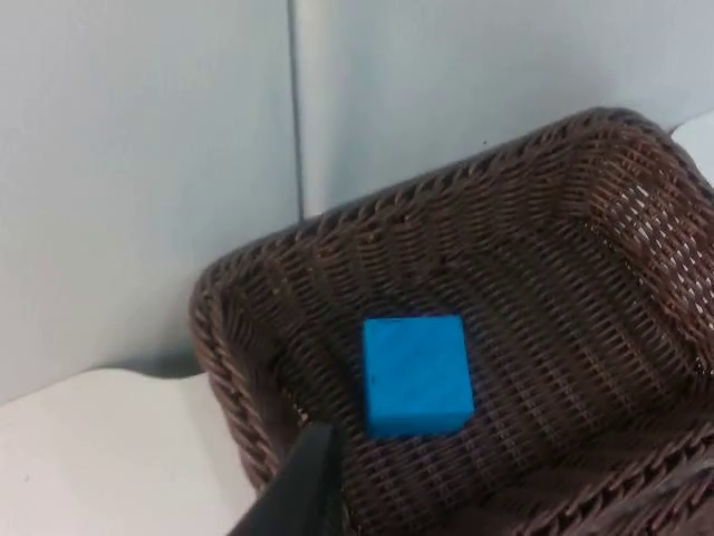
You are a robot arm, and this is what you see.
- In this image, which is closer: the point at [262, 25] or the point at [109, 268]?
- I'd say the point at [262, 25].
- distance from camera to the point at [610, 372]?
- Looks like 38.7 cm.
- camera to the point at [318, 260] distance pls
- Its depth is about 36.3 cm.
